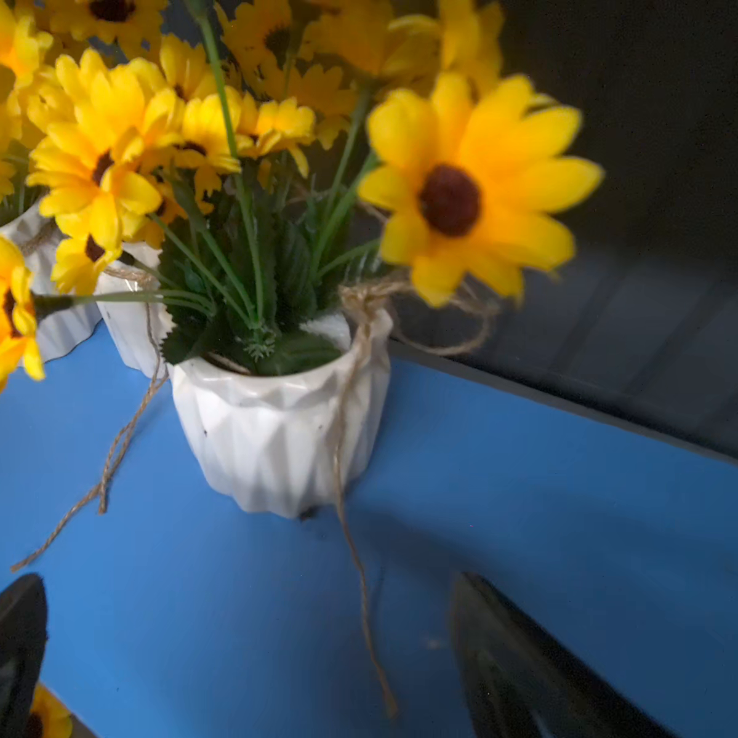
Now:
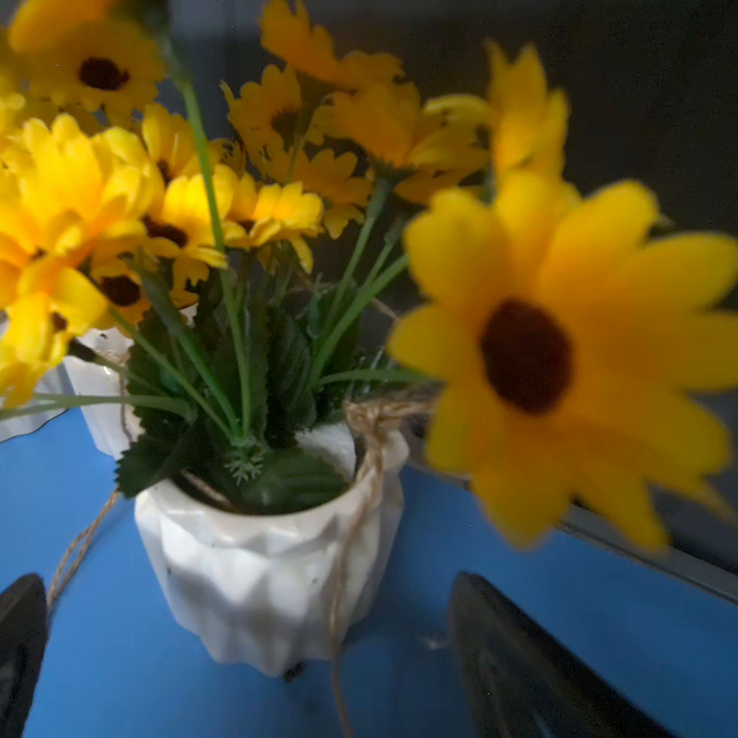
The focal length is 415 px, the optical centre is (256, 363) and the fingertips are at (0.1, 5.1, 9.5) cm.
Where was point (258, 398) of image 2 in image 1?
[269, 288]
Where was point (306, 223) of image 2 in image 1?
[302, 132]
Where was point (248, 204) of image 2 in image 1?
[251, 119]
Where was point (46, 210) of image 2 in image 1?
[100, 131]
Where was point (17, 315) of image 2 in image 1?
[93, 213]
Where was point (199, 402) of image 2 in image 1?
[221, 293]
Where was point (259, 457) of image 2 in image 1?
[271, 340]
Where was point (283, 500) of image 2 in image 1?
[292, 368]
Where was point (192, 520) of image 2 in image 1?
[223, 385]
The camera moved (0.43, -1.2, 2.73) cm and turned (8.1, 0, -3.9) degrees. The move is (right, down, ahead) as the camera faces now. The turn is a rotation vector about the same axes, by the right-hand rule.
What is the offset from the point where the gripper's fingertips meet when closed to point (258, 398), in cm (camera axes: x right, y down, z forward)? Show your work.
In image 1: (269, 288)
Lens distortion: small, but non-square pixels can throw off triangulation
Depth by eye ≈ 11.1 cm
Right of the camera = (x - centre x) · depth / focal length = (258 - 256) · 11.1 / 415 = 0.1 cm
Down from the camera = (y - centre y) · depth / focal length = (398 - 363) · 11.1 / 415 = 0.9 cm
From the fingertips = (right, down, depth) - fingertips = (0.1, 0.9, 11.1) - (0.1, 5.1, 9.5) = (0.0, -4.2, 1.6) cm
Between the fingers? no
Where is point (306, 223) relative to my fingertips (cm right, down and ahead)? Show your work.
In image 1: (302, 132)
Lens distortion: small, but non-square pixels can throw off triangulation
Depth by eye ≈ 10.2 cm
Right of the camera ≈ 1.2 cm
Down from the camera ≈ -3.2 cm
From the fingertips = (right, down, depth) - fingertips = (1.2, -3.2, 10.2) - (0.1, 5.1, 9.5) = (1.1, -8.3, 0.7) cm
Between the fingers? no
